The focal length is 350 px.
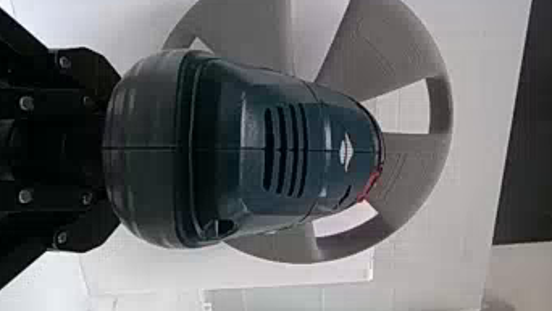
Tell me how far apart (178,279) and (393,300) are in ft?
3.241

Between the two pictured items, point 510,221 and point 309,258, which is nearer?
point 309,258

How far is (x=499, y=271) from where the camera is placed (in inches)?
51.93

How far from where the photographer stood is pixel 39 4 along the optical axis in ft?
1.229

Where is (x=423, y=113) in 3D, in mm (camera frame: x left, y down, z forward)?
(-434, -124, 1008)

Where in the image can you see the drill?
[291,147]

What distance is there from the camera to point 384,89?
303mm

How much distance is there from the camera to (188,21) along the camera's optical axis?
315mm

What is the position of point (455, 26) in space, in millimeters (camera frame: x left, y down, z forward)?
(-498, -357, 938)

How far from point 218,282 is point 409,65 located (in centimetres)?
37.8

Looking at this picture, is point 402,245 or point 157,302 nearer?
point 157,302

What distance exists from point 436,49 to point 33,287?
488mm

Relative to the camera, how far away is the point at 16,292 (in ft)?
1.242

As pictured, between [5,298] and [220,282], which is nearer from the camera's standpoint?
[5,298]

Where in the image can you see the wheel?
[394, 42]

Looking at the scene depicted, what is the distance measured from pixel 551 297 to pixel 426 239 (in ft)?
2.364

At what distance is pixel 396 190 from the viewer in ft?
1.054

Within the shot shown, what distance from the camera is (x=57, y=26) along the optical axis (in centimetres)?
38.2

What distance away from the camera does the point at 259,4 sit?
292mm
